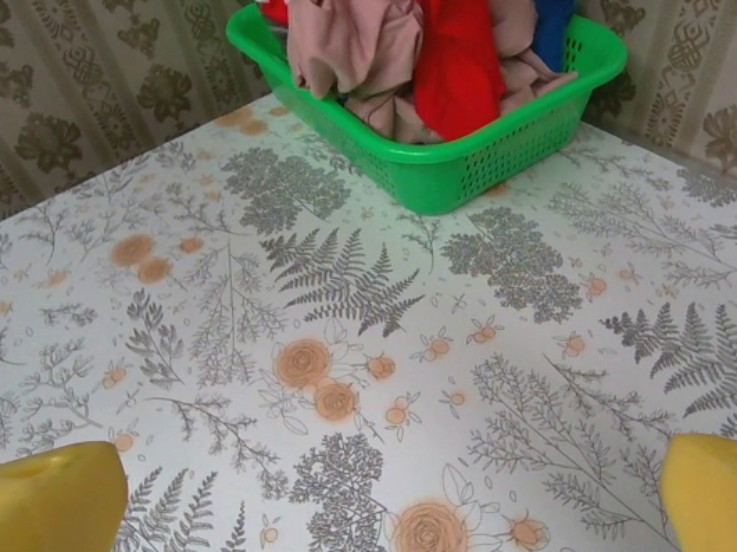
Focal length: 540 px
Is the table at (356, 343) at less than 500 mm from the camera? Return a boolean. true
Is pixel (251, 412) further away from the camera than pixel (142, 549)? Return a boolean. true
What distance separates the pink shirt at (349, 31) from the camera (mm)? 407 mm
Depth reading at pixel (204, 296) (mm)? 450 mm
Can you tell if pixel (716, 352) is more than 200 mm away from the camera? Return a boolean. true
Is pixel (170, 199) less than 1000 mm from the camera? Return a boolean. true
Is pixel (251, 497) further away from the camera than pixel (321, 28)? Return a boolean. false
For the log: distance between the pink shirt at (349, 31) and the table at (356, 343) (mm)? 236 mm
